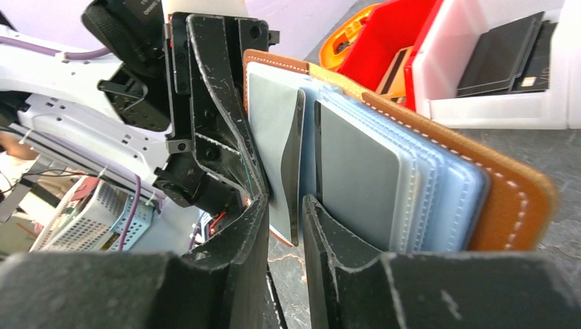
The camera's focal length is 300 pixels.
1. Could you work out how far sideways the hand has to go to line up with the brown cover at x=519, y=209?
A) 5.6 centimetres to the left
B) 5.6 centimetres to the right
B) 5.6 centimetres to the right
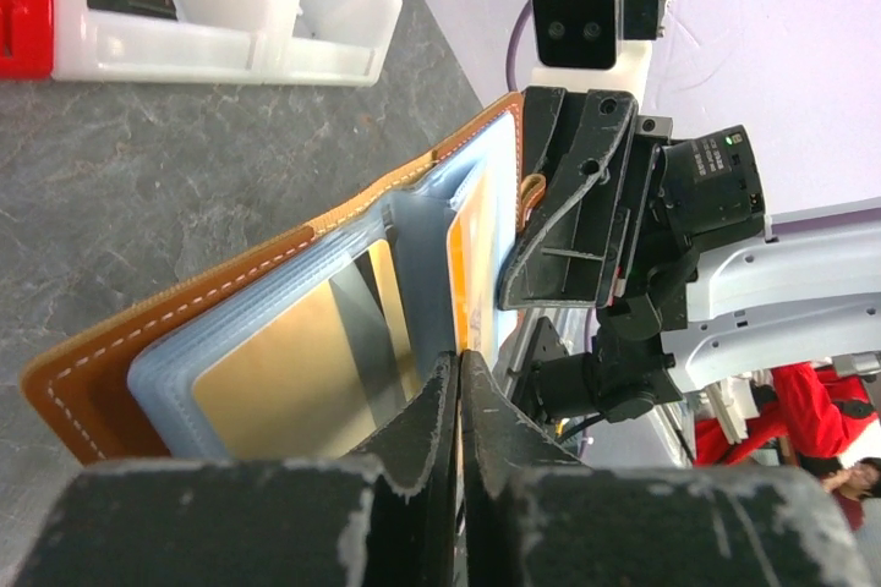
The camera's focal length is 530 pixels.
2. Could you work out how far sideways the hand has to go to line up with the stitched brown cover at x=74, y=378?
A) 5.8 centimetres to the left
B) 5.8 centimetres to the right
A) 5.8 centimetres to the left
